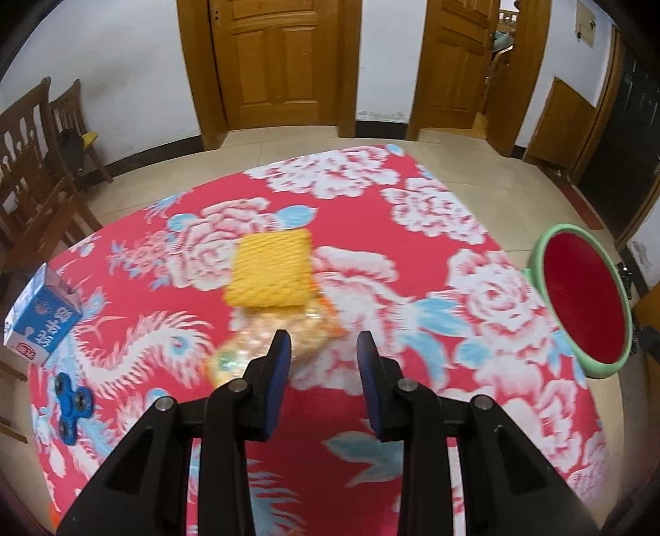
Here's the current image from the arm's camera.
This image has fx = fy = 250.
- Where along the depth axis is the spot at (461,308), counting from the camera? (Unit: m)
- 0.182m.
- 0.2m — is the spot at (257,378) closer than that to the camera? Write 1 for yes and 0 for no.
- 1
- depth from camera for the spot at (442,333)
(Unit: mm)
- 171mm.
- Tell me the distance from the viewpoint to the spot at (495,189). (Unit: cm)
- 123.9cm.
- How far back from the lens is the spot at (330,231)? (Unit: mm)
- 228mm.
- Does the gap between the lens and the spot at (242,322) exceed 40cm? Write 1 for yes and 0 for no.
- 0
